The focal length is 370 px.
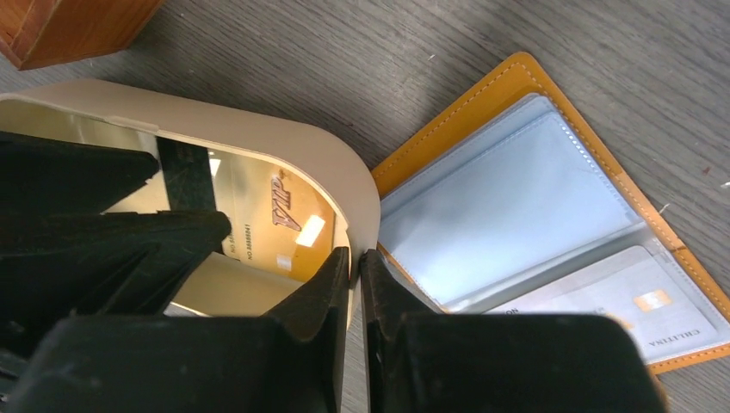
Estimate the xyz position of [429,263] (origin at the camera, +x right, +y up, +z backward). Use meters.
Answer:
(0.032, -0.025, -0.175)

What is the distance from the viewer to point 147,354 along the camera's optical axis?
3.2 cm

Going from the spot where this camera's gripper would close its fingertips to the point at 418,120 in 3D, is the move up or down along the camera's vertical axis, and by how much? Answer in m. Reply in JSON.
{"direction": "up", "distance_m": 0.055}

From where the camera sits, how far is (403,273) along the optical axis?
0.184 metres

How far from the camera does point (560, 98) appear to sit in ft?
0.419

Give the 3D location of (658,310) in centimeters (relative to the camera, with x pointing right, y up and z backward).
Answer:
(12.0, -4.0, -14.9)

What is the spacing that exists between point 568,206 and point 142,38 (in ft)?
0.650

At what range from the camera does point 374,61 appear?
14.5cm

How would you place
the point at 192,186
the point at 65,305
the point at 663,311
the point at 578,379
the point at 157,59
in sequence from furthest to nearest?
the point at 192,186 → the point at 157,59 → the point at 663,311 → the point at 65,305 → the point at 578,379

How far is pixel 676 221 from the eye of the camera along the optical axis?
141mm

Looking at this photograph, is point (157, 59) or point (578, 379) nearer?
point (578, 379)

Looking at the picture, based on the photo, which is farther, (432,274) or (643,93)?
(432,274)

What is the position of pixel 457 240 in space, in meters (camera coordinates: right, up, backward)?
(0.043, -0.013, -0.164)

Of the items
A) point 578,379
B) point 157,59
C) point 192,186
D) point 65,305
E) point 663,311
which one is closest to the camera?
point 578,379

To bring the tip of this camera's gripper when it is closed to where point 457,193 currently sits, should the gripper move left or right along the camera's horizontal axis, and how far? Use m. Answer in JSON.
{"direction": "right", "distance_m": 0.043}

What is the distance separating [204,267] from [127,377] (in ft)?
0.637

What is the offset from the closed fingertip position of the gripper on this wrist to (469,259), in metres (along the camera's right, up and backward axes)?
(0.052, -0.004, -0.017)

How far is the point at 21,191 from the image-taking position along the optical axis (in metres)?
0.153

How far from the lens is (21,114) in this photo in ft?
0.548

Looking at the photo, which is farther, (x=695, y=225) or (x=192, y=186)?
(x=192, y=186)

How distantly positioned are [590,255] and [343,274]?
0.330ft

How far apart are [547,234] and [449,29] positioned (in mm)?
87

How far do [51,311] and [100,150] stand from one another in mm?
86

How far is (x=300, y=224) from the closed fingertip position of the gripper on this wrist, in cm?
4.8

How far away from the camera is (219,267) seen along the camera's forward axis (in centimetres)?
21.2

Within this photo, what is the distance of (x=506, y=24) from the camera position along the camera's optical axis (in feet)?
0.410

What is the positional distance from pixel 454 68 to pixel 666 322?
134mm
